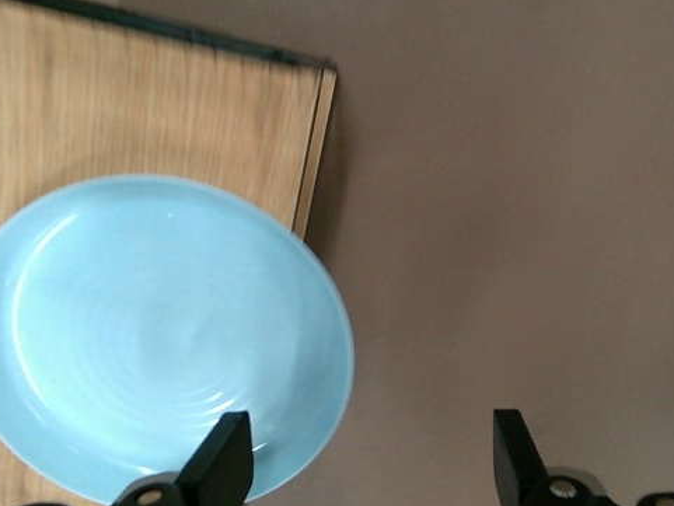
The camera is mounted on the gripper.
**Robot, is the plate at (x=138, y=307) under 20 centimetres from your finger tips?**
Yes.

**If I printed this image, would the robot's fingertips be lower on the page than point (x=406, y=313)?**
Yes.

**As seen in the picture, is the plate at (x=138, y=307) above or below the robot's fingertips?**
Above.

